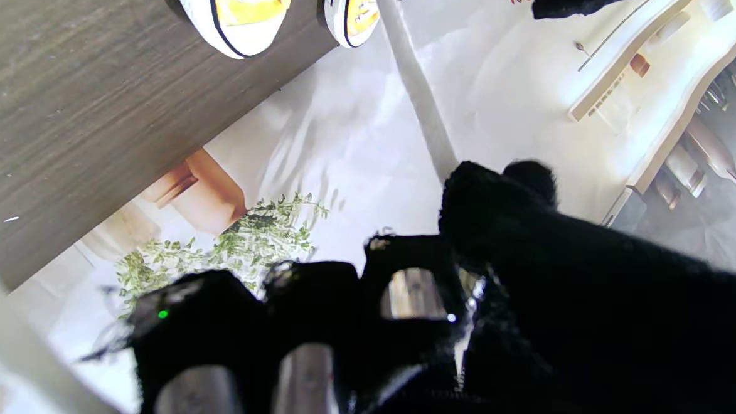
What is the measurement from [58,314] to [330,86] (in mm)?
488

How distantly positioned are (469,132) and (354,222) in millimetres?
275

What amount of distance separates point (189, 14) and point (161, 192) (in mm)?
296

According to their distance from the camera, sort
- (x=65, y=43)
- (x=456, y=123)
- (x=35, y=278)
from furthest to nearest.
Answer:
1. (x=456, y=123)
2. (x=35, y=278)
3. (x=65, y=43)

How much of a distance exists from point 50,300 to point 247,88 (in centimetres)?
36.0

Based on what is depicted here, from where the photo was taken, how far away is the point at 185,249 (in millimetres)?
467

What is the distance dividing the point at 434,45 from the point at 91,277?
661mm

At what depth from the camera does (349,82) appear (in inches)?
22.97

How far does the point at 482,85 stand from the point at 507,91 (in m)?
0.053

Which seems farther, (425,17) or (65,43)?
(425,17)

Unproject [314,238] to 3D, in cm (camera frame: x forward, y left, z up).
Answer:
(53.6, 8.3, -5.0)

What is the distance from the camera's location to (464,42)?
673mm

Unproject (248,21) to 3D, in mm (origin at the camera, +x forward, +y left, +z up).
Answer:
(265, 92, 143)

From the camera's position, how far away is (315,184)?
0.542 meters

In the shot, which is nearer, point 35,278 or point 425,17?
point 35,278

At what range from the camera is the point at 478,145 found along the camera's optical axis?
62.7 centimetres

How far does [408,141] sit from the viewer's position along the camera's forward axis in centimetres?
60.2

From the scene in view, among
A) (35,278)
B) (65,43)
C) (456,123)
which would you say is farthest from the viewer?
(456,123)

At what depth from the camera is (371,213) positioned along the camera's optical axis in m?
0.568

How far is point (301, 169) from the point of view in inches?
21.13

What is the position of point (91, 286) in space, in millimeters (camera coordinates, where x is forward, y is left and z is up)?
(430, 351, -102)

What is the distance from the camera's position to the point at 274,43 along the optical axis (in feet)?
1.188

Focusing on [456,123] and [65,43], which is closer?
[65,43]
